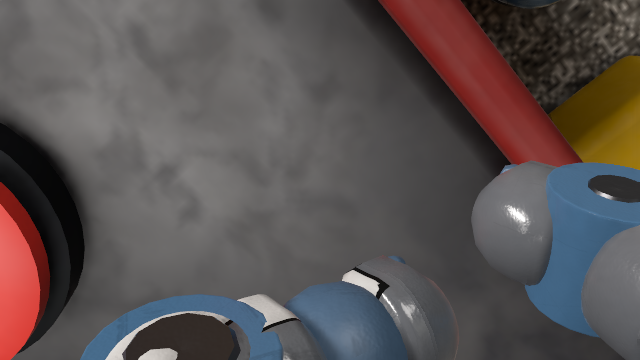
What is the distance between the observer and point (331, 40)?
215 mm

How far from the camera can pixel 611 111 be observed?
3.068 ft

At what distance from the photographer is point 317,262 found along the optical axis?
0.252 m

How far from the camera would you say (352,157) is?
23.3 cm

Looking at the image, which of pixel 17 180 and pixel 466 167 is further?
pixel 466 167

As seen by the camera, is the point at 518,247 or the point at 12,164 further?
the point at 12,164

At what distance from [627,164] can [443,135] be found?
850mm

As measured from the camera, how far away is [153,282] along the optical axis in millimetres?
254

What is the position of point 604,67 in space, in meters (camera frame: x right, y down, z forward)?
(0.535, -0.211, 1.061)

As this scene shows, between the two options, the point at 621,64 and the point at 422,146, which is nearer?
the point at 422,146

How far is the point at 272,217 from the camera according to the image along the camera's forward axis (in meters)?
0.243

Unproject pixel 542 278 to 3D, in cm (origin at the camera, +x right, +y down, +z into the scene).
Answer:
(3.7, 1.6, 9.3)

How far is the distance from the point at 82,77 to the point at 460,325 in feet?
0.650

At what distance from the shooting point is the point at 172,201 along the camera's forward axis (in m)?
0.239

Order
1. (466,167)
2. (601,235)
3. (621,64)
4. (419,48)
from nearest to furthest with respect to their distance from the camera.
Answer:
(601,235), (419,48), (466,167), (621,64)

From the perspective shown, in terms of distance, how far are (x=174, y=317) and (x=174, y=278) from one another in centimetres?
18.4

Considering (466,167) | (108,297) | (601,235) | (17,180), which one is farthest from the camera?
(108,297)

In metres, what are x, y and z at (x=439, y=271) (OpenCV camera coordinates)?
(0.054, 0.041, 0.255)

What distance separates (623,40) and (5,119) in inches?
43.00

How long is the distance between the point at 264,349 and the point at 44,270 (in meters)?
0.176

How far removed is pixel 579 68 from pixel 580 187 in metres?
1.089

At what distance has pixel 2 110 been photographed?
222mm

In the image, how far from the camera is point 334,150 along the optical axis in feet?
0.761
